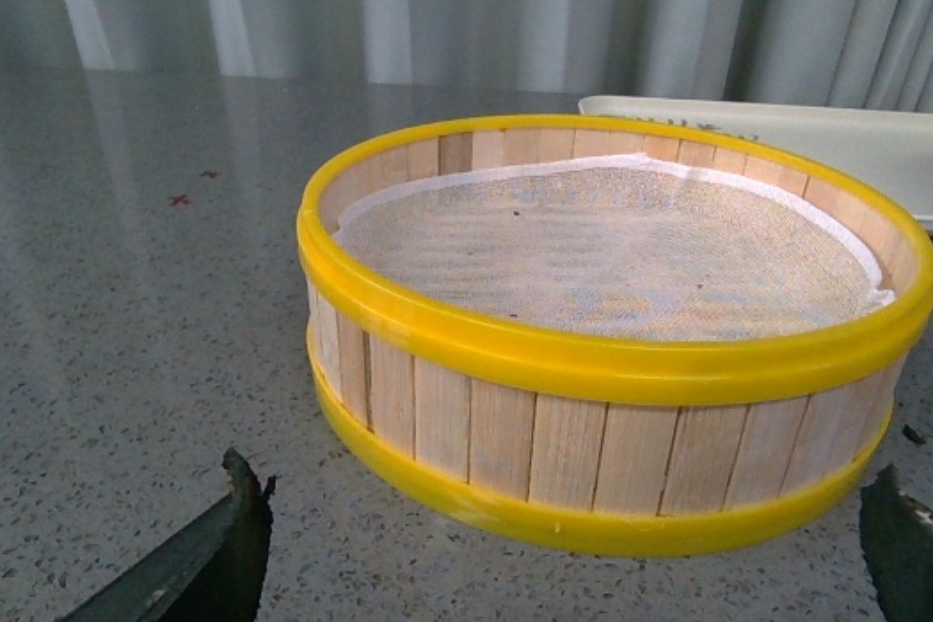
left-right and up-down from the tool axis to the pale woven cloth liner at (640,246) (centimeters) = 6 to the right, 4 down
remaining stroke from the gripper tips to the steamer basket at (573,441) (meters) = 0.07
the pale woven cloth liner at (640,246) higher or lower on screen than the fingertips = higher
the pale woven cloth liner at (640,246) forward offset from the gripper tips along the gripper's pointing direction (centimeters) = 22
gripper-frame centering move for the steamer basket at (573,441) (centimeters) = 1 to the right, 4 down
